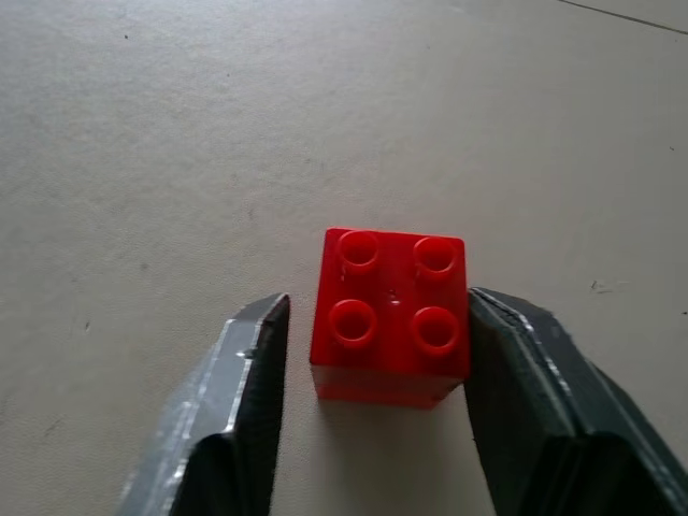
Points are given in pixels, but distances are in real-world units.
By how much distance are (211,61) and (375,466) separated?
151 mm

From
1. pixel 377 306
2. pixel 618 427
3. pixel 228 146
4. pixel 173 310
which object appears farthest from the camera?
pixel 228 146

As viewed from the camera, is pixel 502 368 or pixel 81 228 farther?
pixel 81 228

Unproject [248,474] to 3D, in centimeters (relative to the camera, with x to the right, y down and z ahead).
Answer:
(-1.4, 3.3, 6.5)

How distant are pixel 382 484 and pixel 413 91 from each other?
0.131 meters

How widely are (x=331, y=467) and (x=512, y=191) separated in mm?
98

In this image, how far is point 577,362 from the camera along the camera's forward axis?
6.5 centimetres

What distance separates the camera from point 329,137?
14.5cm

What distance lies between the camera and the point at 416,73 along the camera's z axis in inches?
6.41

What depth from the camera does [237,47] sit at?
0.546 ft

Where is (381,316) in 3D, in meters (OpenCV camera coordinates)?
(0.009, 0.012, 0.084)

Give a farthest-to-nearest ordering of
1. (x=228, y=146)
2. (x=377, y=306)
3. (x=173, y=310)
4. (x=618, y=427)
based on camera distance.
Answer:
(x=228, y=146)
(x=173, y=310)
(x=377, y=306)
(x=618, y=427)

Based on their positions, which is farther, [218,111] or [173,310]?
[218,111]

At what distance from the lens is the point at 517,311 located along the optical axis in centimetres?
7.7

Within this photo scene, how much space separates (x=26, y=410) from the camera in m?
0.101

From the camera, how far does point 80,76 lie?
15.6cm

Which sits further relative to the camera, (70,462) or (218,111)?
(218,111)

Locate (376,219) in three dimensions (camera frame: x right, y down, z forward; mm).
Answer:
(12, -12, 130)

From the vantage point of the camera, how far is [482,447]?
0.081m

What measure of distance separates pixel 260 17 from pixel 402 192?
10.5 centimetres

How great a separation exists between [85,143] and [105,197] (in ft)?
0.083

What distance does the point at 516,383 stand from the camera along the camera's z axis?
0.217 ft
